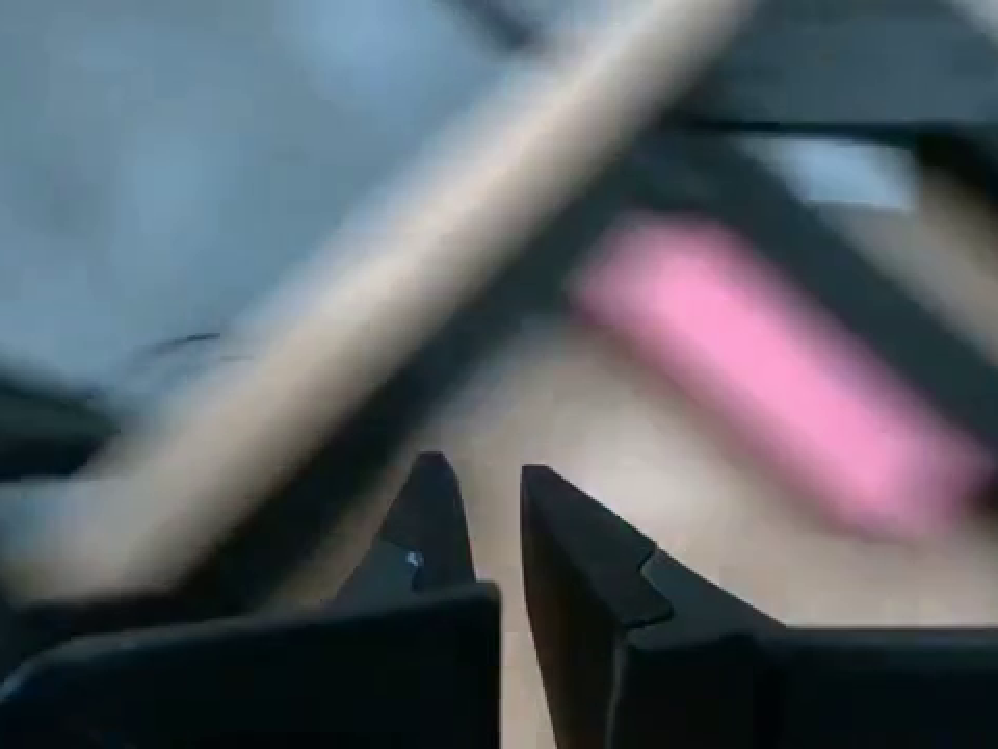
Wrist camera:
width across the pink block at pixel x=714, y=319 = 3.0 cm.
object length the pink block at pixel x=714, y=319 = 9.6 cm.
